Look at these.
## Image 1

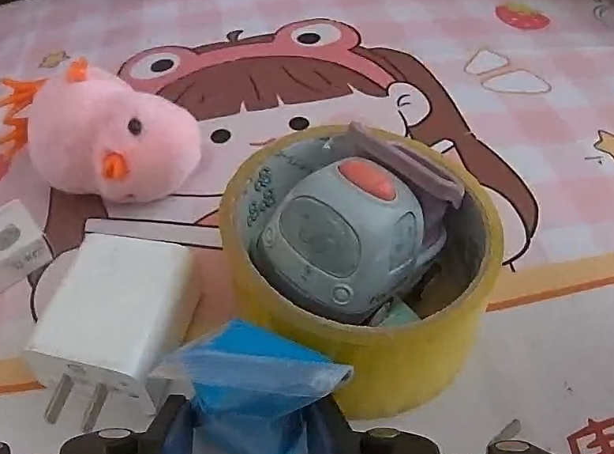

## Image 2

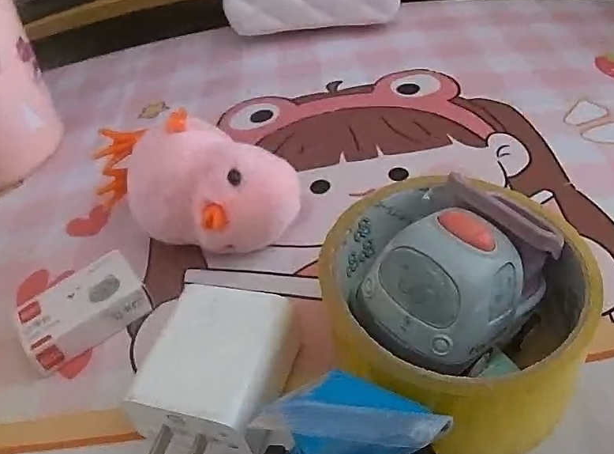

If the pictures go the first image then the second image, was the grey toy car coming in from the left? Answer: yes
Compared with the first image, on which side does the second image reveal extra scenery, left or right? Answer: left
